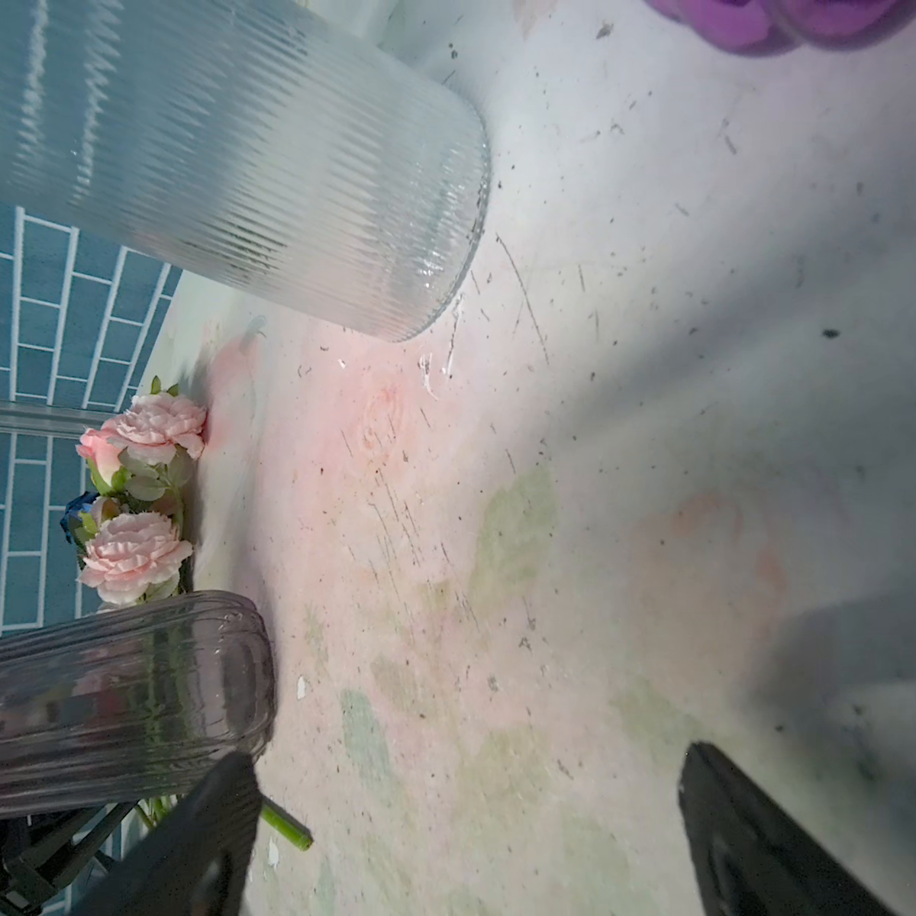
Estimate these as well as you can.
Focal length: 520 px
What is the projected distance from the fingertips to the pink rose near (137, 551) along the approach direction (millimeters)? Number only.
260
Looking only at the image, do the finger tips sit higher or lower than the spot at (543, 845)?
higher
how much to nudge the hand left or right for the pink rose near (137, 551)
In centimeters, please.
24.4 to the left
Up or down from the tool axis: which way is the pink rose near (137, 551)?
down
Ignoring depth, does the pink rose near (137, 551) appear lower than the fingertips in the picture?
no
